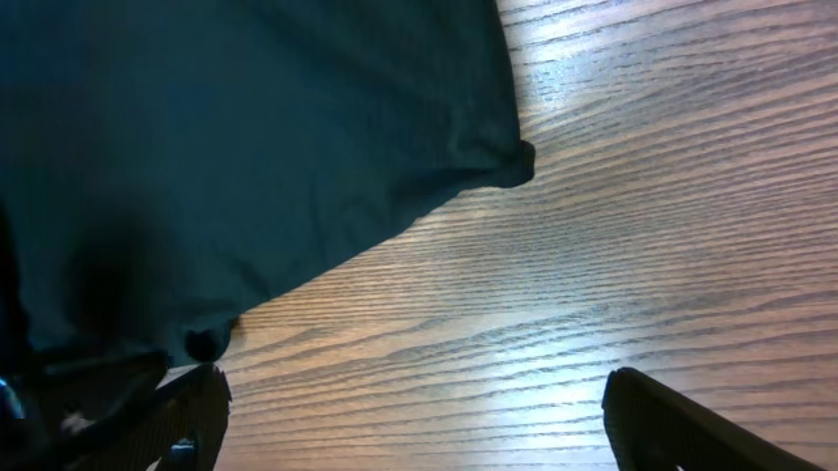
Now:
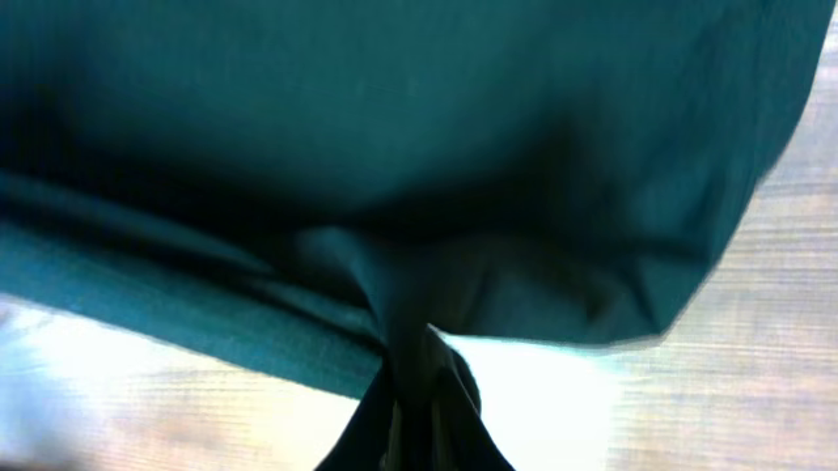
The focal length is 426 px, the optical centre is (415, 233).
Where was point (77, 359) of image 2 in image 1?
hidden
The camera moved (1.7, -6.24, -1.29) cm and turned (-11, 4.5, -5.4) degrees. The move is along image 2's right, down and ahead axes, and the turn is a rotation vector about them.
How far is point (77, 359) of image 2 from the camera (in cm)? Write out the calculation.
Match in image 1: hidden, so can't triangulate
Estimated depth ≈ 33.0 cm
